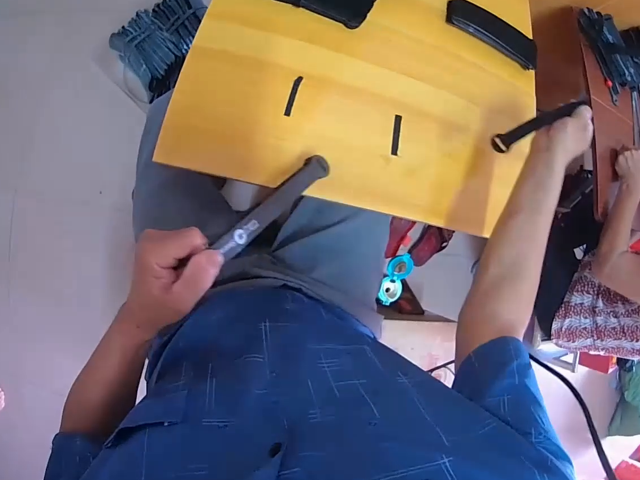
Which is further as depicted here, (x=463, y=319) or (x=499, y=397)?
(x=463, y=319)

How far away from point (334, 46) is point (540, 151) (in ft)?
1.062

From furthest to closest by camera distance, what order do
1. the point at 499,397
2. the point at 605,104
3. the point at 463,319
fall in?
1. the point at 605,104
2. the point at 463,319
3. the point at 499,397

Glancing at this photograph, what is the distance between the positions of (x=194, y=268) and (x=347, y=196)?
0.804 ft

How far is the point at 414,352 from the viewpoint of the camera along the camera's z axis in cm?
77.4

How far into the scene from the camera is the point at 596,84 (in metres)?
0.561

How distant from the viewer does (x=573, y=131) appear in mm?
359

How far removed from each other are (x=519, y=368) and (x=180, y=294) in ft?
1.045

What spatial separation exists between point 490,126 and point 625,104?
0.536m

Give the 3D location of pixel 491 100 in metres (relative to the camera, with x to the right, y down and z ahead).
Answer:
(0.289, -0.234, 0.506)

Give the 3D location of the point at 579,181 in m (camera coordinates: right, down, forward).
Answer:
(0.981, -0.205, 1.045)

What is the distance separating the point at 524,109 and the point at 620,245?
0.333m

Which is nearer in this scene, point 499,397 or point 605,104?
point 499,397

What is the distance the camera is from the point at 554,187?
0.361 meters

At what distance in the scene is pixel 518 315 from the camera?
13.82 inches

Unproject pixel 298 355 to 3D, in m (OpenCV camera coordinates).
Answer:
(-0.022, 0.112, 0.326)

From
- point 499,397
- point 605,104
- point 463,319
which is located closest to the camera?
point 499,397

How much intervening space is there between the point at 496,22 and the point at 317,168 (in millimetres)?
452

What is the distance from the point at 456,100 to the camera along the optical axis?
1.609 ft

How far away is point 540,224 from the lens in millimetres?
363

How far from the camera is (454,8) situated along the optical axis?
1.560 feet

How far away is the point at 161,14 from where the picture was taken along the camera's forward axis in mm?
683
